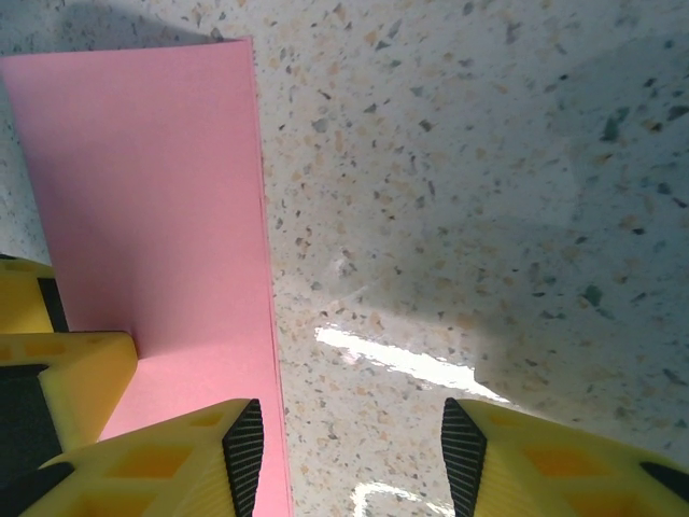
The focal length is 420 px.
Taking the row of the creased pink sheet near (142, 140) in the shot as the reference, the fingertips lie below it.
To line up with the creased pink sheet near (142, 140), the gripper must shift left.
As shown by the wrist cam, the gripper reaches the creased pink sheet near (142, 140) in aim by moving up.
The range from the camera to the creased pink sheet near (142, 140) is 13.1 cm.
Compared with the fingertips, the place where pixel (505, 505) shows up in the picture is lower.
